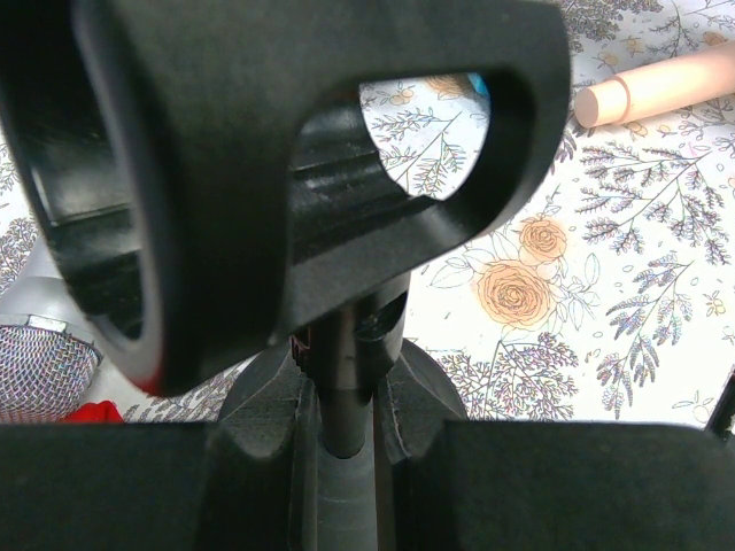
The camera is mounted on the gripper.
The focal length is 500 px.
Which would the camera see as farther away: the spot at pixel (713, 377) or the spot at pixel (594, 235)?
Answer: Probably the spot at pixel (594, 235).
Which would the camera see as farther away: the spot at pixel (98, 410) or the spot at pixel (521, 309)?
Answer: Probably the spot at pixel (521, 309).
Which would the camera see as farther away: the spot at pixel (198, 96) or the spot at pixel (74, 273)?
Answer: Probably the spot at pixel (74, 273).
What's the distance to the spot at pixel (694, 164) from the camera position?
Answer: The spot at pixel (694, 164) sits about 31.5 cm away.
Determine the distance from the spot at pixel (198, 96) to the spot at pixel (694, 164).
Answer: Roughly 36.1 cm.
